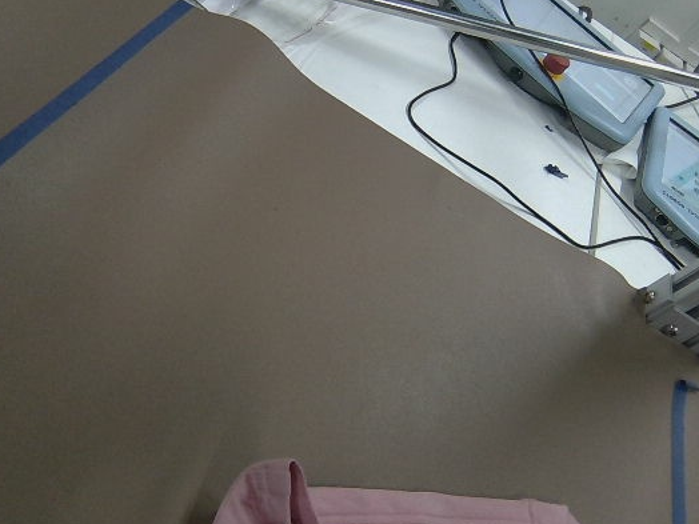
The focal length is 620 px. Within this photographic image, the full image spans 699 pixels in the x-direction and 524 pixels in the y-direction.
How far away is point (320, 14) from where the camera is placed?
0.658 m

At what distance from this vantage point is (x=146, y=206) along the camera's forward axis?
30.3 centimetres

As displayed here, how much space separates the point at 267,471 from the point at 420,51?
0.575 meters

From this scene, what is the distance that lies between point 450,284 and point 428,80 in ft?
1.248

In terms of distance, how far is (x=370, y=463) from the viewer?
0.923 feet

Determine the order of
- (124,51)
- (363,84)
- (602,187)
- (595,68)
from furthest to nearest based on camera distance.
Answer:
1. (595,68)
2. (602,187)
3. (363,84)
4. (124,51)

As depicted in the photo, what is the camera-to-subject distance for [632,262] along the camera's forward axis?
65.8 centimetres

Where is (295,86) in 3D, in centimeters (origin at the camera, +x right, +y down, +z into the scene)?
(-3.5, -11.5, 40.4)

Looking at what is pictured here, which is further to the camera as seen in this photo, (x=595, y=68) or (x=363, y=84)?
(x=595, y=68)

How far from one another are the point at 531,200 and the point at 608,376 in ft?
0.959

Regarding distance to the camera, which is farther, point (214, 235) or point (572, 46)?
point (572, 46)

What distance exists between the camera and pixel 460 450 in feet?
1.006

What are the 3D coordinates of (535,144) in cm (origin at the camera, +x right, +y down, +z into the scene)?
(20.8, -13.1, 70.4)

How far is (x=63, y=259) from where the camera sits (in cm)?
26.9

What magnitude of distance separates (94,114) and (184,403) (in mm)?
163

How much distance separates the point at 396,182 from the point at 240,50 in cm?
13.3

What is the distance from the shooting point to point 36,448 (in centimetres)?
22.4

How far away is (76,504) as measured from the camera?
22.0cm

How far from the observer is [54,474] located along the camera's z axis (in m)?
0.222

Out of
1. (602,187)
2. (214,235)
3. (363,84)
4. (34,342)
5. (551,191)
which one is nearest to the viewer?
(34,342)

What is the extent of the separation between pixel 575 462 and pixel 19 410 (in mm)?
272

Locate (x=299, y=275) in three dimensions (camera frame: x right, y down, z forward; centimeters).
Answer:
(-2.6, 0.7, 32.2)

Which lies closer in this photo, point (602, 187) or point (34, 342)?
point (34, 342)
